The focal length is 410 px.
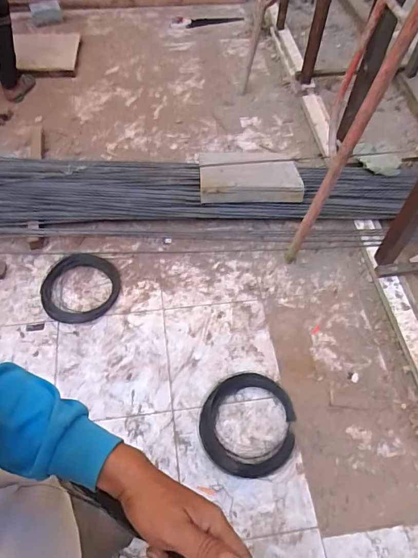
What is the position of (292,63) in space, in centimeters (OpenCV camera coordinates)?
(50.4, -128.9, 246.5)

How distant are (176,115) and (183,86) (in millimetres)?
215

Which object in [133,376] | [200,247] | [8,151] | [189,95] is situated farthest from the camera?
[189,95]

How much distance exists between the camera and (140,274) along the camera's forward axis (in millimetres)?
1680

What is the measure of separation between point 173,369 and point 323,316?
622mm

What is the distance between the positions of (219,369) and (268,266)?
502mm

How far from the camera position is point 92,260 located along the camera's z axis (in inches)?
67.19

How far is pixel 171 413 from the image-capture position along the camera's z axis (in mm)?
1392

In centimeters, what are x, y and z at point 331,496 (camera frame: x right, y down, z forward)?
(40.3, 71.0, 134.5)

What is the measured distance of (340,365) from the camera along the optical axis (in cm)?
151.8

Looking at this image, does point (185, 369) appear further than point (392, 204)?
No

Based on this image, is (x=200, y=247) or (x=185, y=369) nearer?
(x=185, y=369)

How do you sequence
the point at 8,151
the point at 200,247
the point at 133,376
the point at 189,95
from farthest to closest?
the point at 189,95 → the point at 8,151 → the point at 200,247 → the point at 133,376

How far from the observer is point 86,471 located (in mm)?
385

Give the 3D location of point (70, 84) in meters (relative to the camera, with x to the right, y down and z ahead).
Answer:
(-0.812, -1.139, 2.402)

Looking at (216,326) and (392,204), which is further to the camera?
(392,204)

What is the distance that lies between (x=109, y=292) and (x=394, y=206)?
128.6cm

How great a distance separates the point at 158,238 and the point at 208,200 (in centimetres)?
27.5

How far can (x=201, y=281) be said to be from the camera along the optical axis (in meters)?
1.69

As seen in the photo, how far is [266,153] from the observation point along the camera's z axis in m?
2.12

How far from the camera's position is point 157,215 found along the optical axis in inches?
71.45

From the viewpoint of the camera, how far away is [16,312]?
1.58 meters

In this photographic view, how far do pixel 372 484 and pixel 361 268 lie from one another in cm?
84.4
